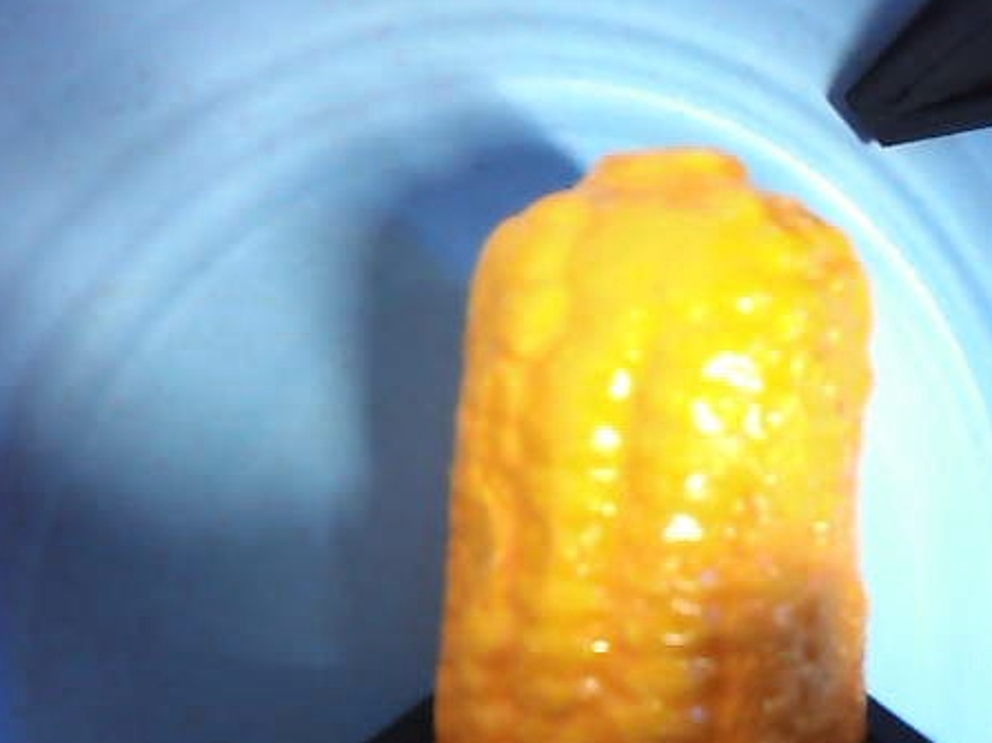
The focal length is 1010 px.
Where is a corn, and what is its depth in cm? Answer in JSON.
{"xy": [658, 608], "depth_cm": 10.4}
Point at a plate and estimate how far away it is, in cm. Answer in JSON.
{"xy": [223, 169], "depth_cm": 14.1}
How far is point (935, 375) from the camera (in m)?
0.187
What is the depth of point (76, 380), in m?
0.142
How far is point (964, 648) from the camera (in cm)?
18.7
